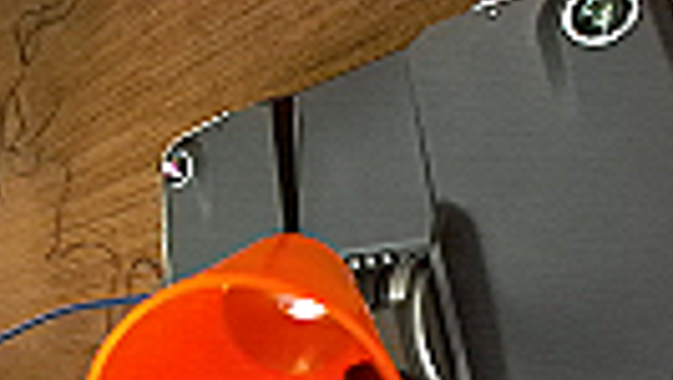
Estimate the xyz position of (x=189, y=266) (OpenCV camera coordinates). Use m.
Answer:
(-0.210, 0.109, 0.643)

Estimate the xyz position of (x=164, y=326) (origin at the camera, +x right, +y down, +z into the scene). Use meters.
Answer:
(-0.046, 0.036, 0.119)

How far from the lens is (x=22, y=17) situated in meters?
1.050

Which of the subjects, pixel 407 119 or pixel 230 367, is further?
pixel 407 119

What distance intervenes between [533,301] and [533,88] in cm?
19.2

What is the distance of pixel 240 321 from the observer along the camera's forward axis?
0.157m

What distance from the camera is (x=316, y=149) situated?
0.604 m

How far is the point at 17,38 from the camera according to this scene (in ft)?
3.483

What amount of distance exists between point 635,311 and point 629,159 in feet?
0.401

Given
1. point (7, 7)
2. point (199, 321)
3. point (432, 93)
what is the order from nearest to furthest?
point (199, 321) < point (432, 93) < point (7, 7)

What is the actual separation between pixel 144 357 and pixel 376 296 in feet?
0.967

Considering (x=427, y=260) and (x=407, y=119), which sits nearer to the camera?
(x=427, y=260)

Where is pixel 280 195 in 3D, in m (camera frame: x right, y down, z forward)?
(-0.071, 0.006, 0.579)

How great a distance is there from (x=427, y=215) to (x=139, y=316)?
414 millimetres

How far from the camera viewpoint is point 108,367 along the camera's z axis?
4.07 inches

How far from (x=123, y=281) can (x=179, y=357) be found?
3.280 ft

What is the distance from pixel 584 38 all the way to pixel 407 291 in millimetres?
268

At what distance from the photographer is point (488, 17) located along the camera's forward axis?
0.459 m

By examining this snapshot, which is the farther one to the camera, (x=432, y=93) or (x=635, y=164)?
(x=432, y=93)

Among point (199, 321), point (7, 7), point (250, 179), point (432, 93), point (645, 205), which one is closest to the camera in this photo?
point (199, 321)

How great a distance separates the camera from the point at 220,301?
0.479ft

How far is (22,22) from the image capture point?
105.1 centimetres

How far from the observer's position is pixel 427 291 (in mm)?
396
